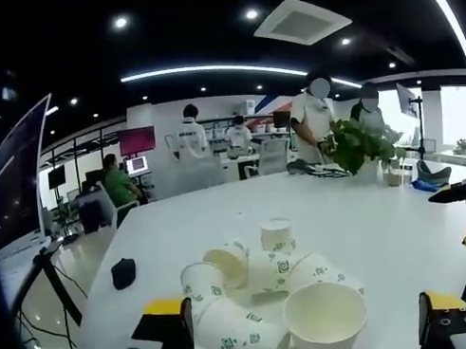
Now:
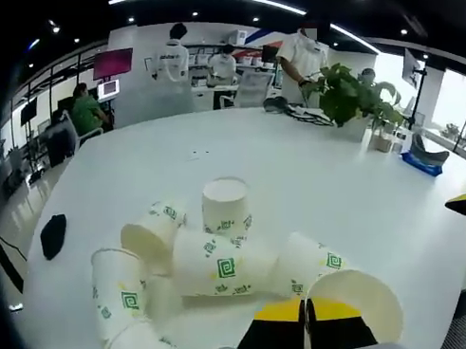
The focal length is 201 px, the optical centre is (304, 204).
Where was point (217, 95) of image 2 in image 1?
[241, 166]
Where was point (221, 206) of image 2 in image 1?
[276, 233]
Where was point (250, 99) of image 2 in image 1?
[272, 165]
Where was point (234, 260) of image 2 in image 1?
[288, 261]
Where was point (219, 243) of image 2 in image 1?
[277, 253]
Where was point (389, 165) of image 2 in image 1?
[403, 196]
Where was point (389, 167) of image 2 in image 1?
[403, 197]
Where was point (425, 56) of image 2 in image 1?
[418, 81]
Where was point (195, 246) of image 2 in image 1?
[262, 255]
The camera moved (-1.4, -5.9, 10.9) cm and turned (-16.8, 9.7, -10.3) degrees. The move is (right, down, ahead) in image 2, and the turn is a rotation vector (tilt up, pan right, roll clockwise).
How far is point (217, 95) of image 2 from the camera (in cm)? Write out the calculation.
Same point in image 1: (241, 166)
Lens distortion: too large to triangulate
Depth ≈ 229.7 cm
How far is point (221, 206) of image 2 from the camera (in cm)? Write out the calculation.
Same point in image 1: (276, 233)
Lens distortion: too large to triangulate
Depth ≈ 18.3 cm
